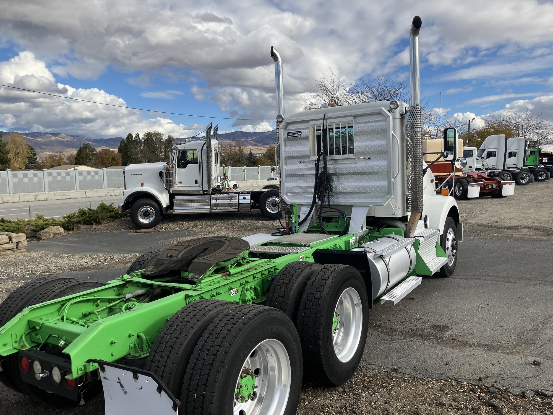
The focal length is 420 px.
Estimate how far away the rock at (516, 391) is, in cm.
347.3
